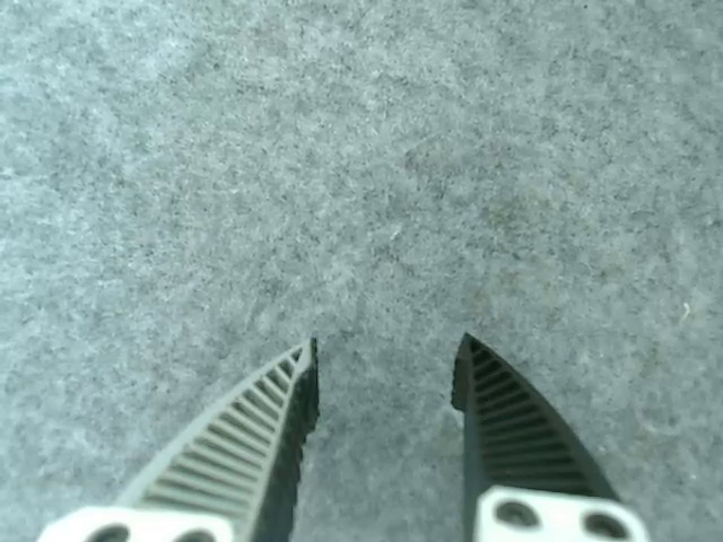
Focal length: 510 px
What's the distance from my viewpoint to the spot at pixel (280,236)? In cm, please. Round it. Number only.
15

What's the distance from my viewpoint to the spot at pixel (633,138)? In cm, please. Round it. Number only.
18

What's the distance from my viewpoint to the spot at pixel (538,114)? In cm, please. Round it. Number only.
17

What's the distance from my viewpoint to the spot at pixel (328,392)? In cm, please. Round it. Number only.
14

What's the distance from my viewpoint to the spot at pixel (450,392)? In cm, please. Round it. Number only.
15

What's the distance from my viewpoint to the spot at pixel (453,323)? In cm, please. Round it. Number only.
15

